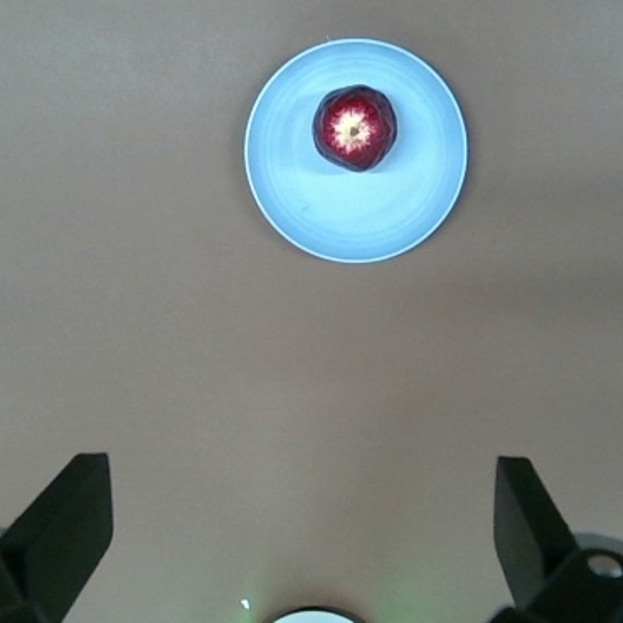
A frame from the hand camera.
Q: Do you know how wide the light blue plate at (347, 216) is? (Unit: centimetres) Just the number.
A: 20.1
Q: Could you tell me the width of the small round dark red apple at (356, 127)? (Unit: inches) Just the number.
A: 2.7
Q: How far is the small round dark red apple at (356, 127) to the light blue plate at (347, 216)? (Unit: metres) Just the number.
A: 0.118
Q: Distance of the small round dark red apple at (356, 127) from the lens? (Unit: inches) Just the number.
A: 20.5
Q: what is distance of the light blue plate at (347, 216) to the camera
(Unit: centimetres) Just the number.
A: 61.7
